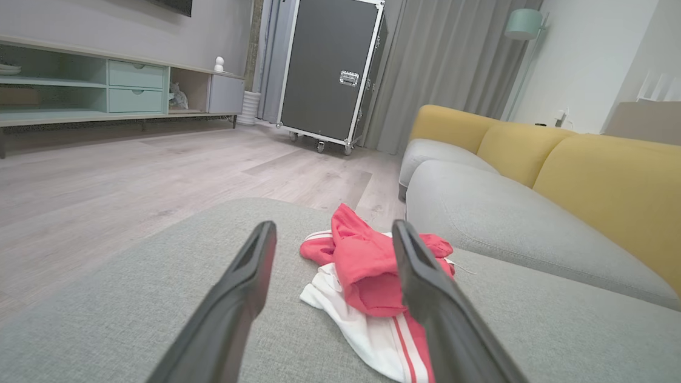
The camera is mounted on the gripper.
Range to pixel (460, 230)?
About 709 millimetres from the camera.
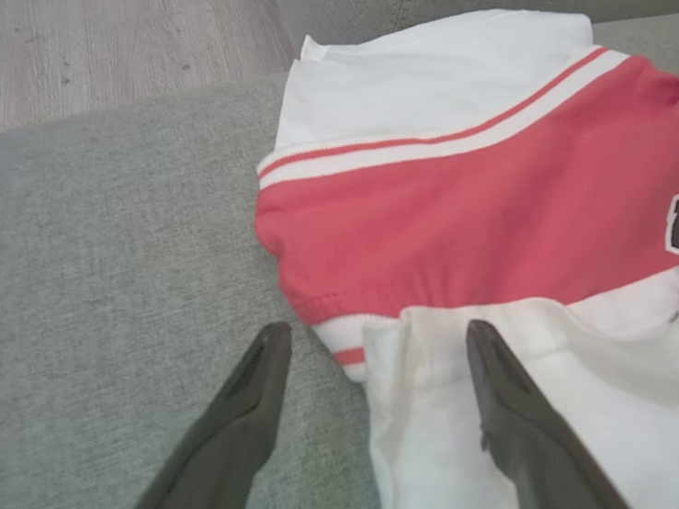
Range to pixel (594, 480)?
About 62 millimetres from the camera.
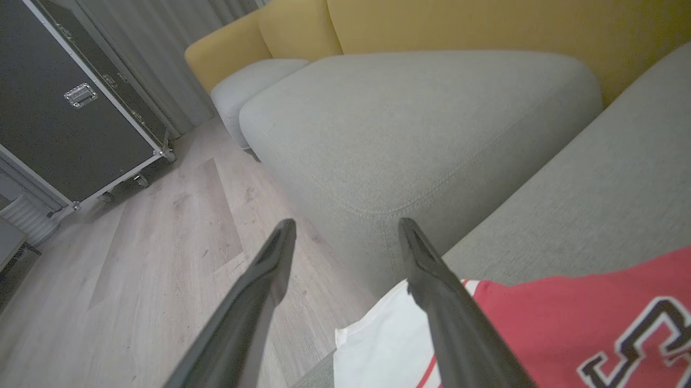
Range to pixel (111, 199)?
About 2013 millimetres from the camera.
